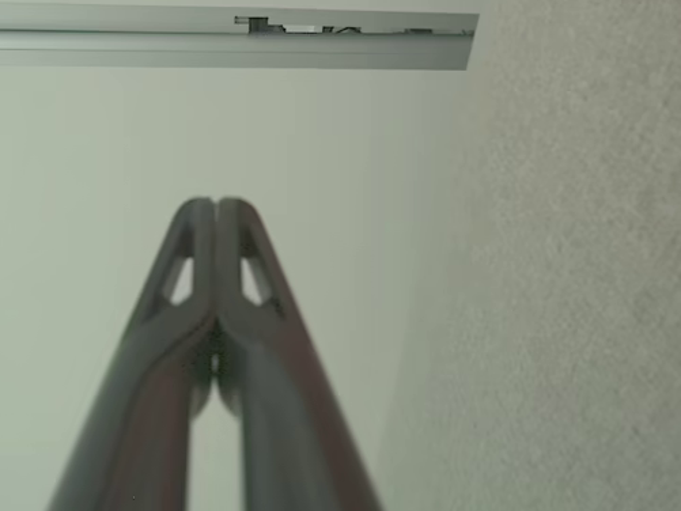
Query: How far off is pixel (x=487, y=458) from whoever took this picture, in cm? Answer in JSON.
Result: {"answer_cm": 36.2}
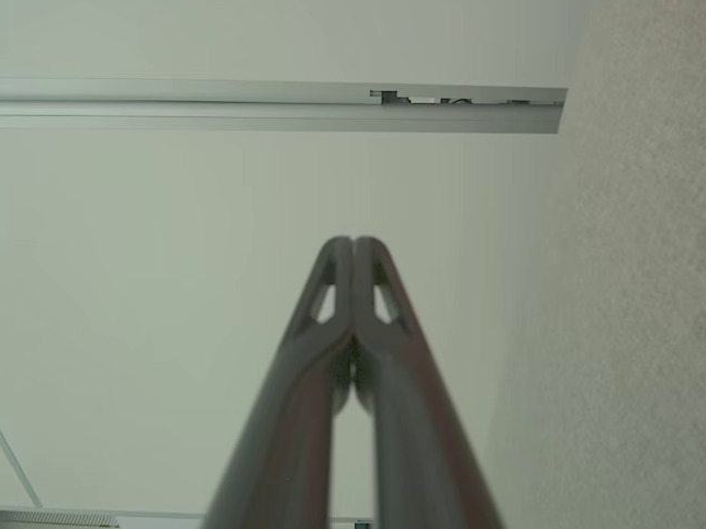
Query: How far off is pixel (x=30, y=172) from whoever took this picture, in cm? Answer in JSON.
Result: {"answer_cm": 75.0}
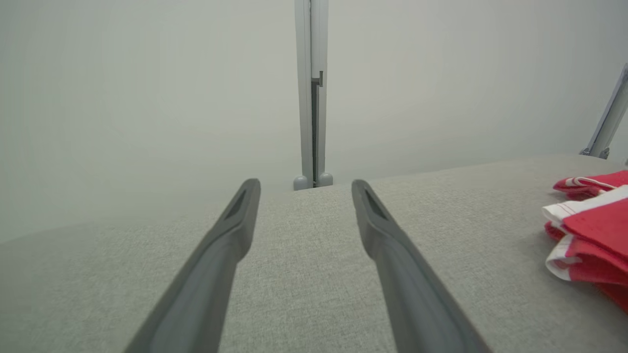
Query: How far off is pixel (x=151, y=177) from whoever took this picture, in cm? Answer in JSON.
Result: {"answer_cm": 55.9}
